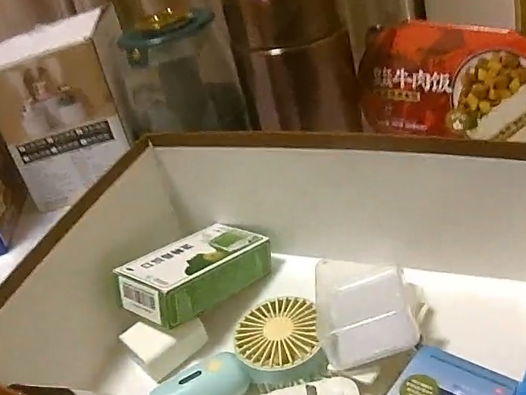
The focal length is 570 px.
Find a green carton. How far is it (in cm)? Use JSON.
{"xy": [195, 271], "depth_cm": 39.6}
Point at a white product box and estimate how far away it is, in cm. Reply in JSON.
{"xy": [57, 102], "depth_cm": 53.2}
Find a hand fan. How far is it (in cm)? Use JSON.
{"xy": [259, 349], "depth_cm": 35.9}
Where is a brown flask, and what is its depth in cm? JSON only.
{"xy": [289, 47], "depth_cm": 47.0}
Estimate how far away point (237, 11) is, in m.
0.468
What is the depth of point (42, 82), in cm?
51.5
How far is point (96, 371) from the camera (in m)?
0.408
